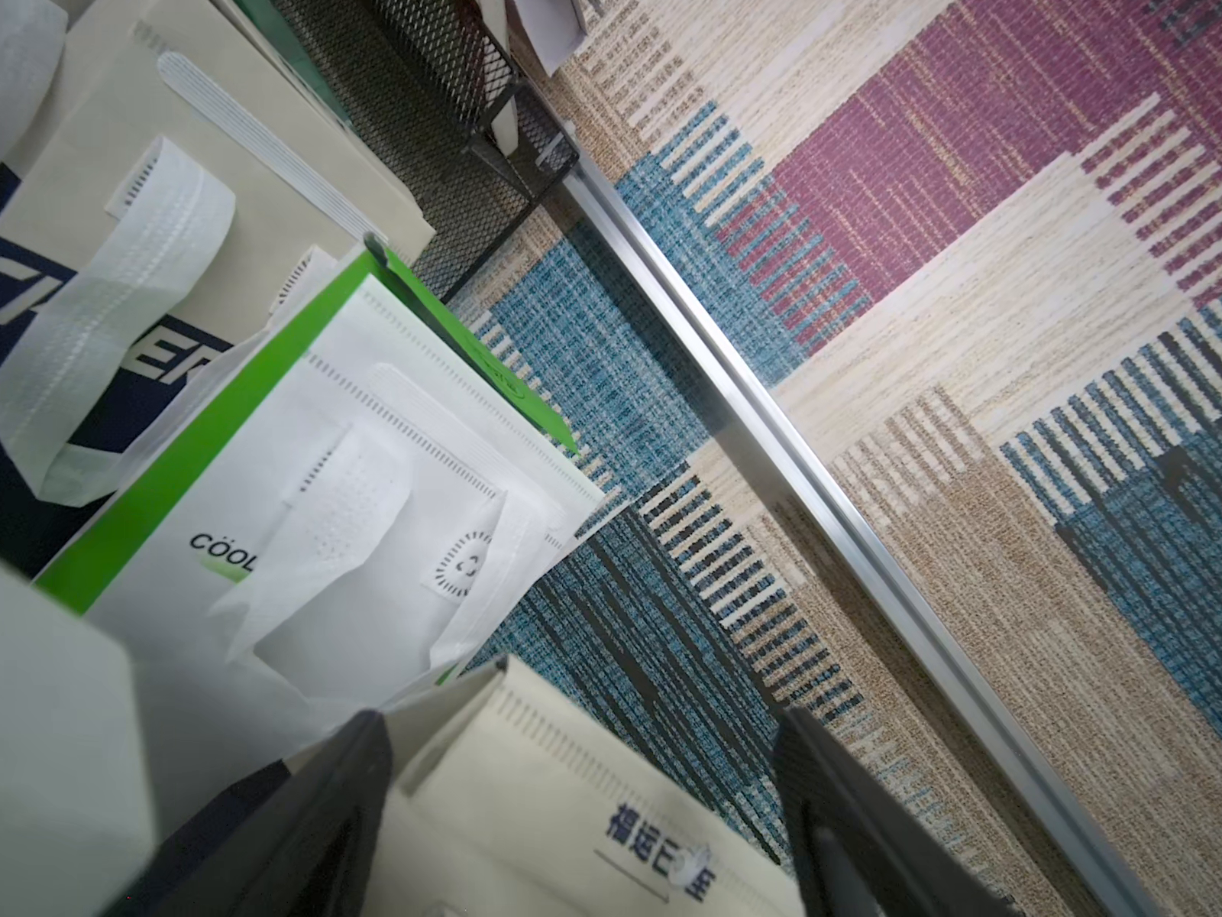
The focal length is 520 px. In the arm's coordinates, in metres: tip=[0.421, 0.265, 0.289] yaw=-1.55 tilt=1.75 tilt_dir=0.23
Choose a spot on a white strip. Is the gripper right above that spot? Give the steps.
White strip: at (150, 262)
Spot straight below the gripper: (585, 748)
Gap right in the picture ≈ -0.160 m
Gap up in the picture ≈ 0.085 m
Picture right, in the arm's axes = (cos(yaw), sin(yaw)) = (cos(-1.55), sin(-1.55)) = (0.021, -1.000)
Picture up, in the arm's axes = (-sin(yaw), cos(yaw)) = (1.000, 0.021)
Move = gap right × picture right + gap up × picture up = -0.160 × (0.021, -1.000) + 0.085 × (1.000, 0.021) = (0.082, 0.162) m
Goal = tip + move = (0.421, 0.265) + (0.082, 0.162) = (0.503, 0.427) m
Distance to move = √(0.082² + 0.162²) = 0.182 m
Lined up (within 0.02 m)? 0.182 ≥ 0.02, so no
